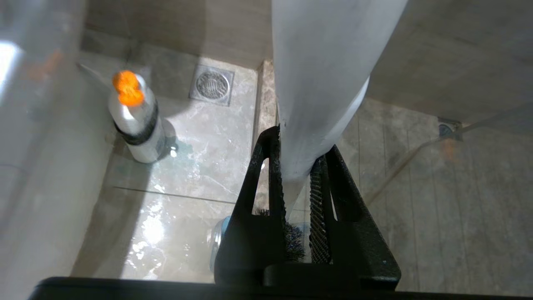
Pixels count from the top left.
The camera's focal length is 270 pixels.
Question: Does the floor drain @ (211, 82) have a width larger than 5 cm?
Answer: Yes

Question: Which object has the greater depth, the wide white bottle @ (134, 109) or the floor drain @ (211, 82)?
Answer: floor drain

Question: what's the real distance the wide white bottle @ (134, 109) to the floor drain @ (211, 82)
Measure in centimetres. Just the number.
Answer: 33.5

